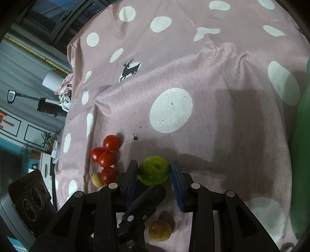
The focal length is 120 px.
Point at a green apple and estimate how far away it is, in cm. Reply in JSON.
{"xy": [154, 170], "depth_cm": 10.3}
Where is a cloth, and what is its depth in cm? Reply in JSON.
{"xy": [213, 87], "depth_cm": 13.2}
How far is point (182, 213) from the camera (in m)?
0.106
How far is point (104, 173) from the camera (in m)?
0.158
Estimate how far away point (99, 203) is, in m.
0.057
